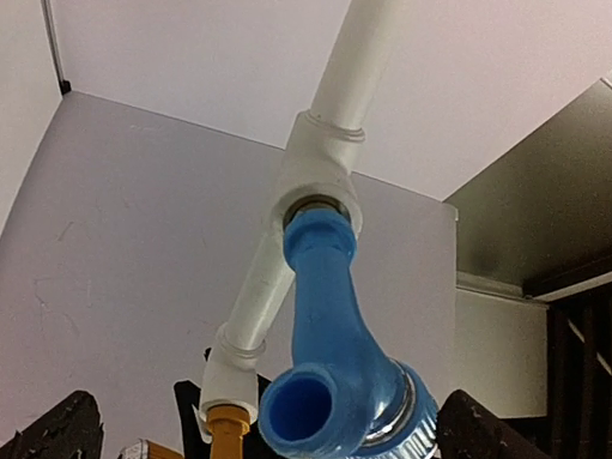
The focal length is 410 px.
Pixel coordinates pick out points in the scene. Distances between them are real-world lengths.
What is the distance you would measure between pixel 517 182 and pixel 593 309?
1.127 m

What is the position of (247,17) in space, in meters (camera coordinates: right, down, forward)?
(-0.086, -0.326, 0.565)

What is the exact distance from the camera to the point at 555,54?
1.785 ft

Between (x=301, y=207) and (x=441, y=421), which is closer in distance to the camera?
(x=441, y=421)

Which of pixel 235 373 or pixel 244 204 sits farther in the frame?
pixel 244 204

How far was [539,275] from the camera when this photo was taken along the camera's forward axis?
1.568 m

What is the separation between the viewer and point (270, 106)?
2.495 ft

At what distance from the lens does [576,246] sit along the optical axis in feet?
4.179

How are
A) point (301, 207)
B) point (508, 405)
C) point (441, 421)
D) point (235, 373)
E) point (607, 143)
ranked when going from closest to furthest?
1. point (441, 421)
2. point (301, 207)
3. point (235, 373)
4. point (607, 143)
5. point (508, 405)

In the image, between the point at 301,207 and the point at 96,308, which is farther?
the point at 96,308

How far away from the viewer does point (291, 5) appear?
53.8 cm

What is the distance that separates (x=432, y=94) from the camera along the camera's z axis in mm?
680

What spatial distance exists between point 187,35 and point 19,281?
20.76 inches

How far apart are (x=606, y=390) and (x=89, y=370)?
6.441ft

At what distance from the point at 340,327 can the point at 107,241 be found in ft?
2.264

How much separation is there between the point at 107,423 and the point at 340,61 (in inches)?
27.24

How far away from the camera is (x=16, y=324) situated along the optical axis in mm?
579

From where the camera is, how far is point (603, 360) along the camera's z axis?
1473 mm

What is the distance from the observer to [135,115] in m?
0.787

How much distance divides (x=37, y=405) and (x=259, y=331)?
58.4cm

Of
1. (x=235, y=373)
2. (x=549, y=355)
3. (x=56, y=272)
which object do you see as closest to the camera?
(x=235, y=373)

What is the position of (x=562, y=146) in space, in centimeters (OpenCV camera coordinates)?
(60.6, -18.4, 82.0)

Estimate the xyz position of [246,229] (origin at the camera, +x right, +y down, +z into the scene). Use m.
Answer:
(-0.119, 0.000, 0.803)
